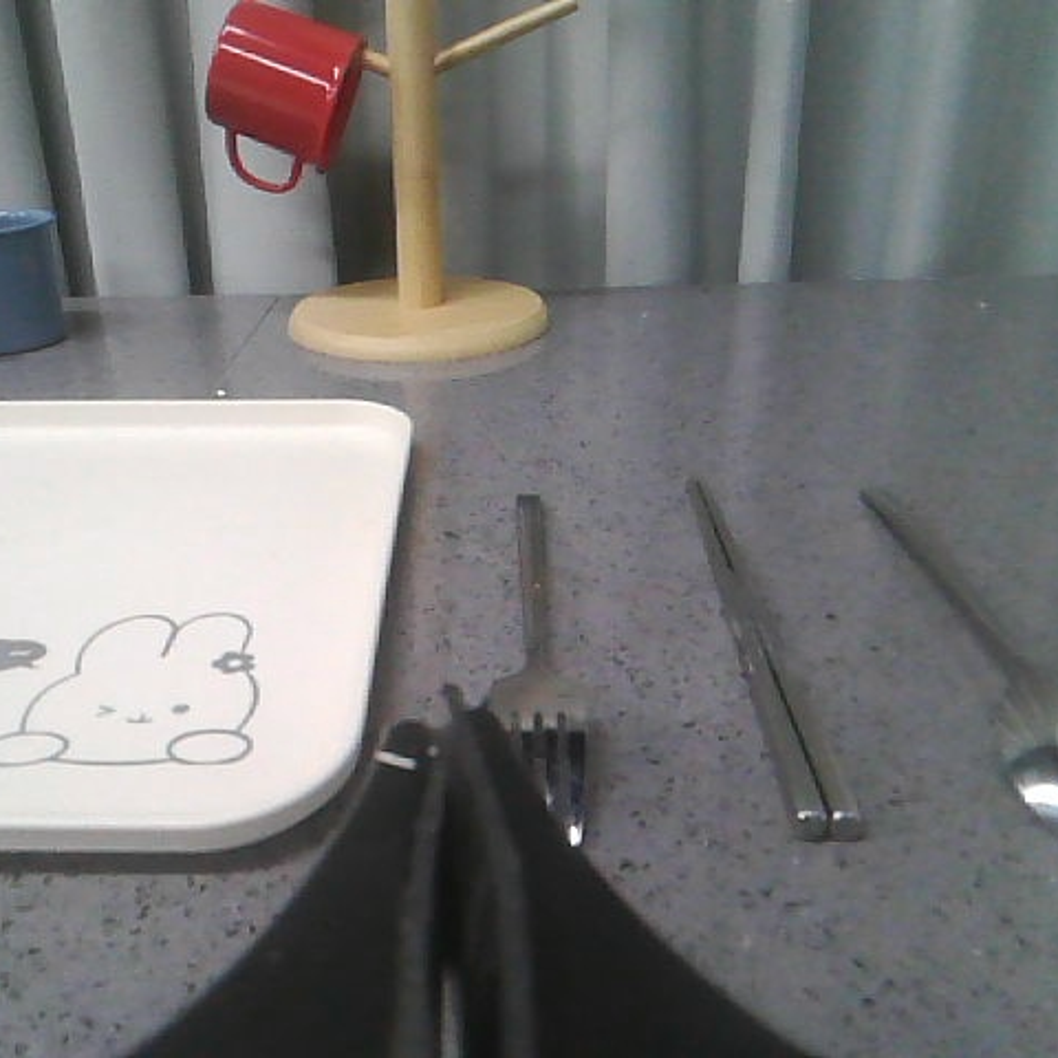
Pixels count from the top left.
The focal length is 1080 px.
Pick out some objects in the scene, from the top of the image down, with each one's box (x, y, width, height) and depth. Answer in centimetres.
1. red mug: [205, 0, 161, 194]; 54.7 cm
2. wooden mug rack: [289, 0, 288, 361]; 60.4 cm
3. metal fork: [487, 494, 106, 352]; 26.4 cm

